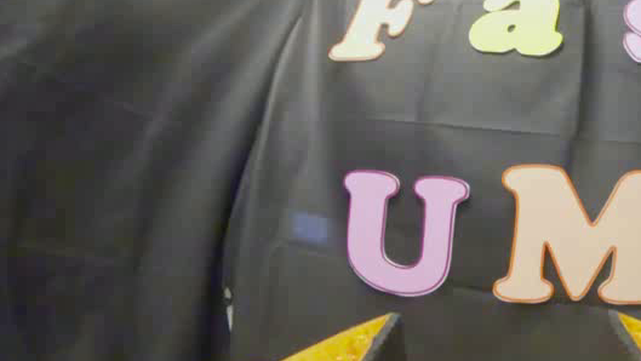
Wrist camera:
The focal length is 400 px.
<question>How far away does the spot at (x=393, y=79) sit from the point where this was shot?</question>
<answer>0.942 metres</answer>
<question>Which is further into the scene, the spot at (x=559, y=172) or the spot at (x=247, y=171)?</question>
<answer>The spot at (x=247, y=171)</answer>
<question>Let me know the depth of the spot at (x=583, y=126).</question>
<answer>0.669 metres</answer>
<question>In this image, is the spot at (x=613, y=279) over 0.9 metres away from the camera?</question>
<answer>No</answer>
<question>Can you tell how far the spot at (x=279, y=78) is from the camera?</question>
<answer>1.099 metres</answer>
<question>How far back from the lens is the spot at (x=429, y=355)?</question>
<answer>0.726 metres</answer>
